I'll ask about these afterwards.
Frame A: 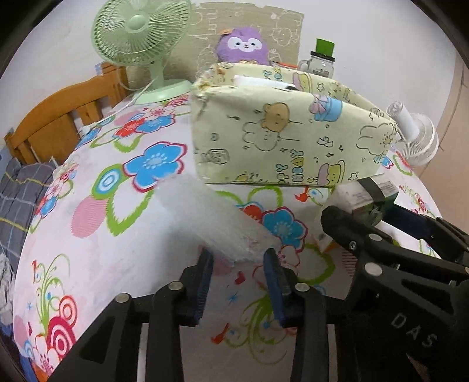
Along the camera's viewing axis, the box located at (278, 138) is 13.1 cm out.
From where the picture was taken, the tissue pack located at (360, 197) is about 9.6 cm away.
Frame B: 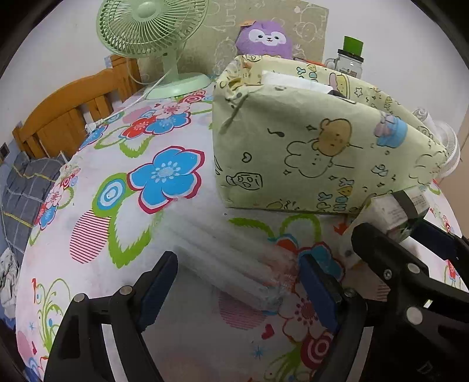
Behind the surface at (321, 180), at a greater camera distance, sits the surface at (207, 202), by 4.7 cm.
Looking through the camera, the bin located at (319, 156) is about 9.1 cm away.
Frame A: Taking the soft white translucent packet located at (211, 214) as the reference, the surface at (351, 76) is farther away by 29.2 cm.
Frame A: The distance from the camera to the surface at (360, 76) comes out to 44.2 cm.
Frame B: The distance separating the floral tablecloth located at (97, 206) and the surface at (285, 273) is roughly 19.4 cm.
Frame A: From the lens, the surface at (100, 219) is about 15.1 cm away.
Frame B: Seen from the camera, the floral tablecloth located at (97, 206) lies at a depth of 15.2 cm.
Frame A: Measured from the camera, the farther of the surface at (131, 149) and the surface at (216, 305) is the surface at (131, 149).
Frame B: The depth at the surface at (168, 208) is 15.1 cm.
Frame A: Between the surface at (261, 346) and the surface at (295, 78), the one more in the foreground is the surface at (261, 346).
